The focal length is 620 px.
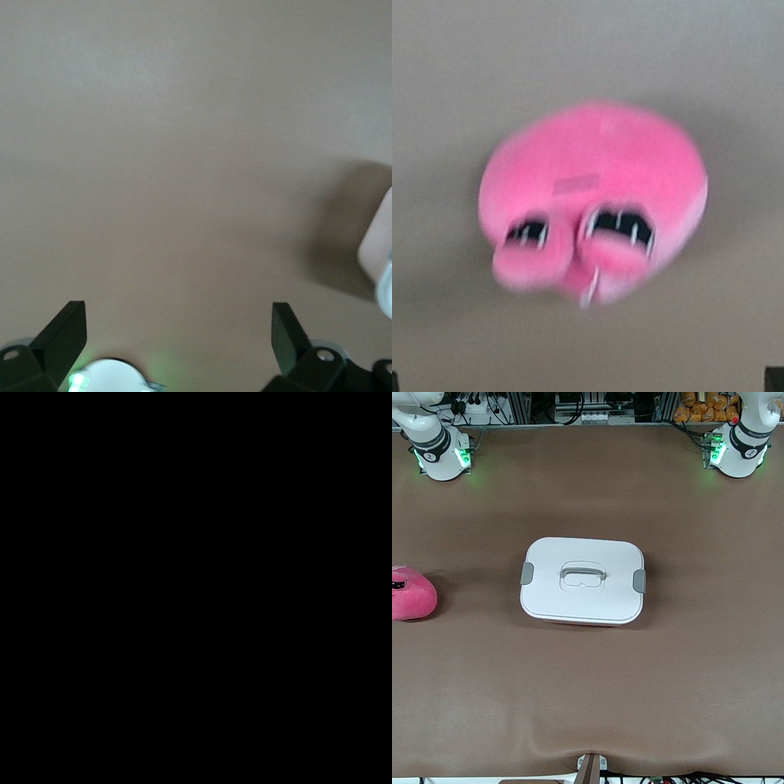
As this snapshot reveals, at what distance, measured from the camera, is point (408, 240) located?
0.626 metres

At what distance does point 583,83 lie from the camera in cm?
57.8

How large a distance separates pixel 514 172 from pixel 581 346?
233 mm

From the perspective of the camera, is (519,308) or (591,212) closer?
(591,212)

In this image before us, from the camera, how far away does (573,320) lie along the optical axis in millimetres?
631

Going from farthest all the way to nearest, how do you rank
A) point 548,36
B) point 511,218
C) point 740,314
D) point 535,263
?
point 740,314 → point 548,36 → point 511,218 → point 535,263

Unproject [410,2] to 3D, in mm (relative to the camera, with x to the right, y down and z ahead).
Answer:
(-165, -180, 574)

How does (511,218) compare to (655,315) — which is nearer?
(511,218)

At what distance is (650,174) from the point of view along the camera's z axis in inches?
18.45

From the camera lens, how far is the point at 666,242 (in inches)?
18.33

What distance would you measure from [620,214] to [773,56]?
243 millimetres

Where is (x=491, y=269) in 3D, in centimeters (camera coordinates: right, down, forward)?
(-9.4, 7.2, 62.6)

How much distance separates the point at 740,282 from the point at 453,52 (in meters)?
0.354

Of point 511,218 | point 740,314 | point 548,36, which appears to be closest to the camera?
point 511,218

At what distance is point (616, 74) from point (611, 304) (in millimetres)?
227

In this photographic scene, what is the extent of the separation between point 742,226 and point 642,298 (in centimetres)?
12.2

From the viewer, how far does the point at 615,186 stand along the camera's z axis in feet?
1.496

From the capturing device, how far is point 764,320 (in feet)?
2.017

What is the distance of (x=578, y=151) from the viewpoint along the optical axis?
1.544ft

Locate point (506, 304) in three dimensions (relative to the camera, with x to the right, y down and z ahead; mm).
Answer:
(-81, 108, 633)

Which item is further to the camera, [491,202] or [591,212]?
[491,202]

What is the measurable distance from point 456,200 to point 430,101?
9.9 centimetres

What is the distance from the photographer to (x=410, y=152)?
0.607 m
